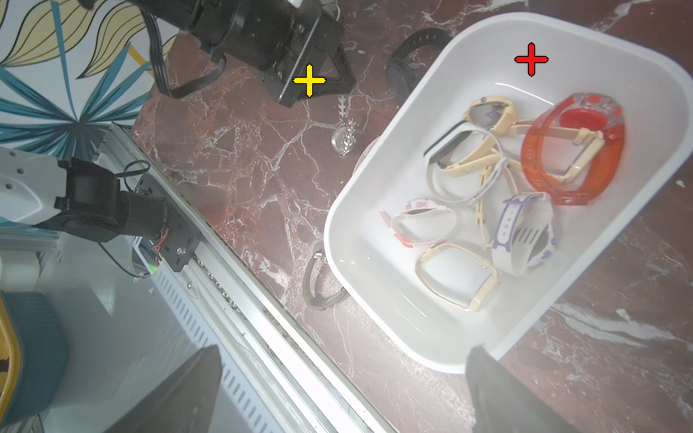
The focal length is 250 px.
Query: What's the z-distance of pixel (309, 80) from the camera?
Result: 189 millimeters
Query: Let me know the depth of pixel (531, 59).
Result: 214 millimeters
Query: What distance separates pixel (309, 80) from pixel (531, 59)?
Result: 184 millimeters
